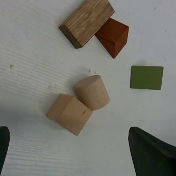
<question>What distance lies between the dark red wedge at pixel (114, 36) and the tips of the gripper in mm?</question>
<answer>132</answer>
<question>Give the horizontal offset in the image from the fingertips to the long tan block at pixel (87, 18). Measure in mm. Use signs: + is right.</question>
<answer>19</answer>
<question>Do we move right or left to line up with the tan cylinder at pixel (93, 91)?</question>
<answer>right</answer>
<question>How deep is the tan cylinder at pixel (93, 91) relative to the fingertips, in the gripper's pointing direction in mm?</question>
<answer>66</answer>
